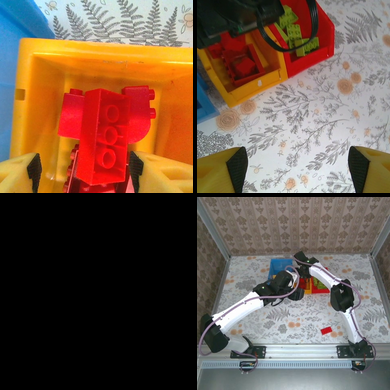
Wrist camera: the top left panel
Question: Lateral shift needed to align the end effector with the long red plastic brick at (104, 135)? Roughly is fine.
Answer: 14 mm right.

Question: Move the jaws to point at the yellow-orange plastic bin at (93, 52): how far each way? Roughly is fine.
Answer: Approximately 5 mm right and 57 mm up.

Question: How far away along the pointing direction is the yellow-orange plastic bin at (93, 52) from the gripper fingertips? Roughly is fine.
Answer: 24 mm from the fingertips.

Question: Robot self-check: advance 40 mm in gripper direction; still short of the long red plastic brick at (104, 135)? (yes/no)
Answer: no

